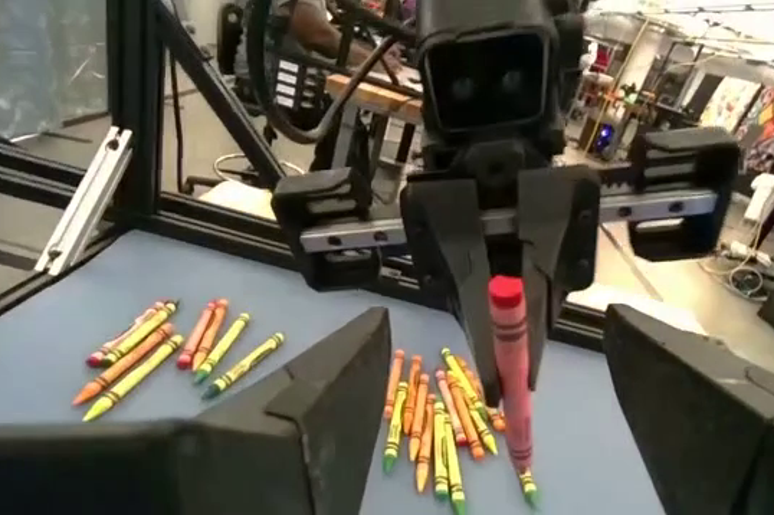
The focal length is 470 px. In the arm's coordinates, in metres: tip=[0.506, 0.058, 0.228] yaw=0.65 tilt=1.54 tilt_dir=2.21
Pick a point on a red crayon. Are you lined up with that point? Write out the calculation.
Red crayon: at (505, 286)
Going straight down, the gripper lands: below the image
Error right in the image ~ 0.002 m
Error up in the image ~ 0.011 m
Image right, in the arm's axes = (cos(yaw), sin(yaw)) = (cos(0.65), sin(0.65)) = (0.796, 0.605)
Image up, in the arm's axes = (-sin(yaw), cos(yaw)) = (-0.605, 0.796)
Move = error right * image right + error up * image up = 0.002 * (0.796, 0.605) + 0.011 * (-0.605, 0.796) = (-0.005, 0.010) m
Goal = tip + move = (0.506, 0.058) + (-0.005, 0.010) = (0.501, 0.068) m
Distance to move = sqrt((-0.005)**2 + 0.010**2) = 0.011 m
Lined up (within 0.02 m)? 0.011 < 0.02, so yes
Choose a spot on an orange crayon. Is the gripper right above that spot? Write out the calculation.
Orange crayon: at (97, 386)
Going straight down, the gripper lands: below the image
Error right in the image ~ -0.197 m
Error up in the image ~ 0.164 m
Image right, in the arm's axes = (cos(yaw), sin(yaw)) = (cos(0.65), sin(0.65)) = (0.796, 0.605)
Image up, in the arm's axes = (-sin(yaw), cos(yaw)) = (-0.605, 0.796)
Move = error right * image right + error up * image up = -0.197 * (0.796, 0.605) + 0.164 * (-0.605, 0.796) = (-0.256, 0.011) m
Goal = tip + move = (0.506, 0.058) + (-0.256, 0.011) = (0.250, 0.069) m
Distance to move = sqrt((-0.256)**2 + 0.011**2) = 0.256 m
Lined up (within 0.02 m)? 0.256 >= 0.02, so no
